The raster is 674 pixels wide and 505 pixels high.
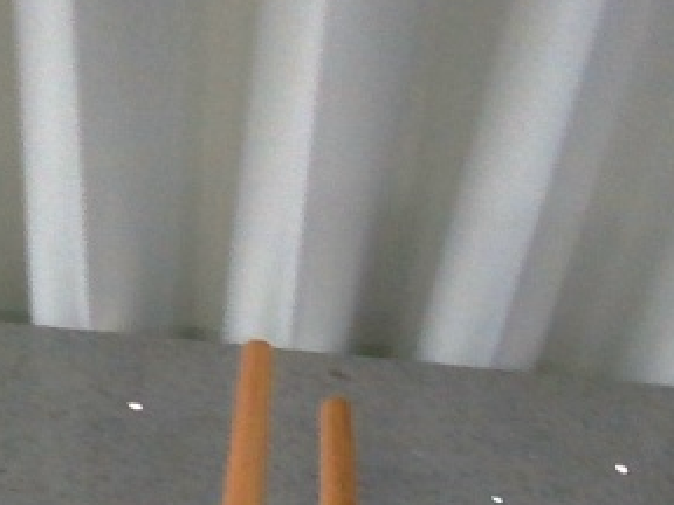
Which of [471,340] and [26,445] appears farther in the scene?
[471,340]

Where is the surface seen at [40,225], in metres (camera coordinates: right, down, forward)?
(-0.186, -0.017, 0.577)

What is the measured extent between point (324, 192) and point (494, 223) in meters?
0.110

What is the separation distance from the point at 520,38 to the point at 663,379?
275 millimetres

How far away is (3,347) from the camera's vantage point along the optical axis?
632mm

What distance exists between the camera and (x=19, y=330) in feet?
2.143

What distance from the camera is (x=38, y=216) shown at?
57.4 cm

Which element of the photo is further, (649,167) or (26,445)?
(649,167)

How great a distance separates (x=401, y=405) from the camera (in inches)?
24.56

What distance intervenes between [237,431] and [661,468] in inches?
13.92

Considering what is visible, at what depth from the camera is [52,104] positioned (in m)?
0.536

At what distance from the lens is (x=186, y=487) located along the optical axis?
527 millimetres

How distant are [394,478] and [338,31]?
10.21 inches

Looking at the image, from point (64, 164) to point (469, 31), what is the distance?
25.0 centimetres

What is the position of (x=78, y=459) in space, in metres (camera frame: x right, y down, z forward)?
(-0.154, 0.123, 0.537)

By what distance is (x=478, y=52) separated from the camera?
57.3cm

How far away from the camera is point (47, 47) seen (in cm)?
52.1

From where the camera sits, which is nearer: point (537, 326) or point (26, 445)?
point (26, 445)

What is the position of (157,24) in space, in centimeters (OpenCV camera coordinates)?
(-10.4, -13.1, 54.9)

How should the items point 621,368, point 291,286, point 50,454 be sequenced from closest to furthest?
point 50,454, point 291,286, point 621,368

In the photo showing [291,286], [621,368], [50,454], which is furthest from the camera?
[621,368]

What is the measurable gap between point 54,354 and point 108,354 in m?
0.037

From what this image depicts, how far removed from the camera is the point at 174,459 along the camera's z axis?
0.550m
